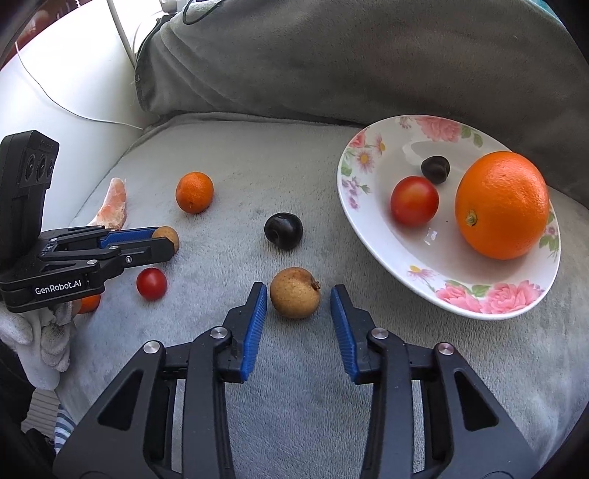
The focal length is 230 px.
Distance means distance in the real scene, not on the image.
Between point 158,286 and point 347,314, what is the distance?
0.129 metres

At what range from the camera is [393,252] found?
0.107 metres

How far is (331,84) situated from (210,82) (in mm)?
174

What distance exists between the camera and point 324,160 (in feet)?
0.638

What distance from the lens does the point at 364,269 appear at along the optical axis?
13.0 centimetres

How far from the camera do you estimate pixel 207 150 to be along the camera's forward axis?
253mm

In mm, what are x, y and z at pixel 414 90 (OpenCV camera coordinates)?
(108, -129, 156)

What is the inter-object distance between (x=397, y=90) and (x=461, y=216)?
0.138 meters

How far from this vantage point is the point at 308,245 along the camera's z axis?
5.81 inches

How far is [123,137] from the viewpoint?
0.336m

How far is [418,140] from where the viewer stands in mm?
163

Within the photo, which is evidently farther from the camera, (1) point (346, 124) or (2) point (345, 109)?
(1) point (346, 124)

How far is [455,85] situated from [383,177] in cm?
11.9

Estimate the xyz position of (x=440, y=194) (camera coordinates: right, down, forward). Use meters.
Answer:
(0.108, -0.029, 0.144)

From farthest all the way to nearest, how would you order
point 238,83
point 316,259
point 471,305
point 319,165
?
point 238,83, point 319,165, point 316,259, point 471,305

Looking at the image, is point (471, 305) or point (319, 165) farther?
point (319, 165)

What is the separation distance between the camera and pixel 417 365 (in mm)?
61
